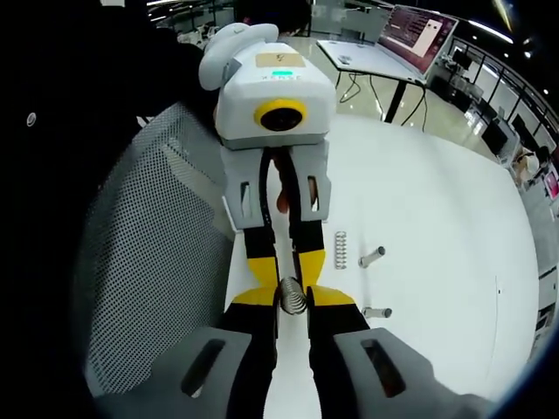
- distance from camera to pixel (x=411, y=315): 189mm
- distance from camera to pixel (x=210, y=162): 246mm
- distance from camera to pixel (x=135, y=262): 137mm
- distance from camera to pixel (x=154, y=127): 153mm
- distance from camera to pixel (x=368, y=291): 215mm
